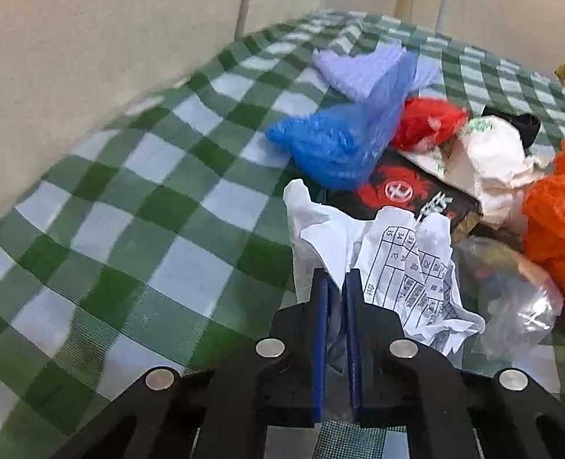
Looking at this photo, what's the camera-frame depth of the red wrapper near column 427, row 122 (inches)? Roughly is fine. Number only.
9
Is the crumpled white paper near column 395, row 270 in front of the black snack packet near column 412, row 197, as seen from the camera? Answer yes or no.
yes
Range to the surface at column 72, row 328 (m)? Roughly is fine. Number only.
0.14
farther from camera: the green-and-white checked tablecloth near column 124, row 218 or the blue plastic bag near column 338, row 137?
blue plastic bag
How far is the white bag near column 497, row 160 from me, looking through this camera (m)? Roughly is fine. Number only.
0.21
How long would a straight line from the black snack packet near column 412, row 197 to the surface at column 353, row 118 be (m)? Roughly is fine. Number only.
0.07
